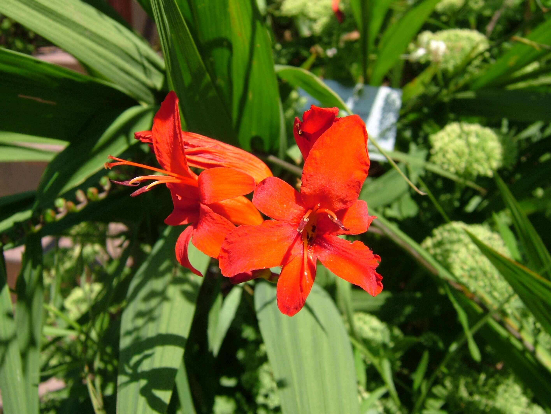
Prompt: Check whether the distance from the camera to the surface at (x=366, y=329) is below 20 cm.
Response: No

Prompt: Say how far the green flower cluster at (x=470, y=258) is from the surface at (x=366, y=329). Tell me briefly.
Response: approx 6.5 cm

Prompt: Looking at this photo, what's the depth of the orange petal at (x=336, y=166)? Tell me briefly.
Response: Approximately 14.8 cm.

